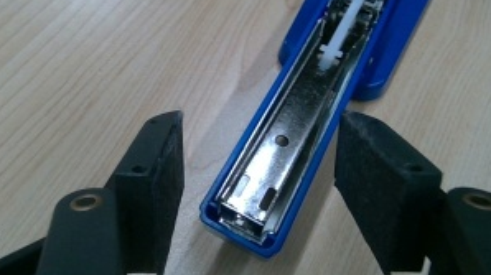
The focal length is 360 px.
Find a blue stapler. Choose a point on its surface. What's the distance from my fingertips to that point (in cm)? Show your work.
Where the fingertips would meet: pixel (254, 142), depth ≈ 11.4 cm
Blue stapler: pixel (363, 7), depth ≈ 14.2 cm
Forward = object depth - fingertip depth = 14.2 - 11.4 = 2.8 cm
Right of the fingertips ≈ 4.6 cm
Down from the fingertips ≈ -5.2 cm
Distance = √(forward² + right² + down²) = √(2.8² + 4.6² + (-5.2)²) = 7.5 cm
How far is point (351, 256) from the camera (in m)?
0.127
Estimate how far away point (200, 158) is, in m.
0.148
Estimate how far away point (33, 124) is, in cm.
15.9
